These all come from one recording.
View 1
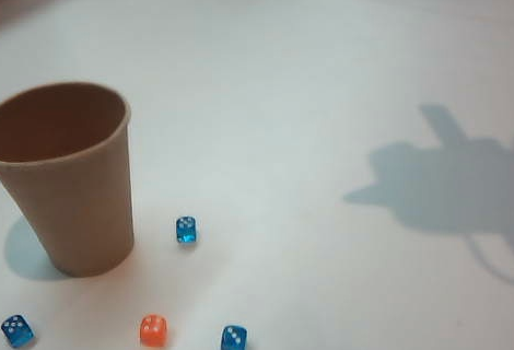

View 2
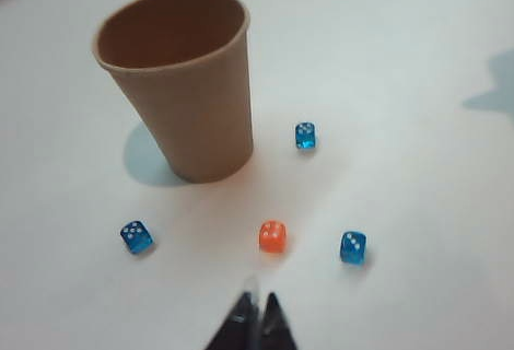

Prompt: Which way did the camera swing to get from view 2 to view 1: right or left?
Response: right

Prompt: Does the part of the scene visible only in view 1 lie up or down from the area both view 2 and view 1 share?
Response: up

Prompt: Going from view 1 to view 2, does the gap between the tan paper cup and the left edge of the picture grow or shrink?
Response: grow

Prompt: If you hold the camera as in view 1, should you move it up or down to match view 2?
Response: down

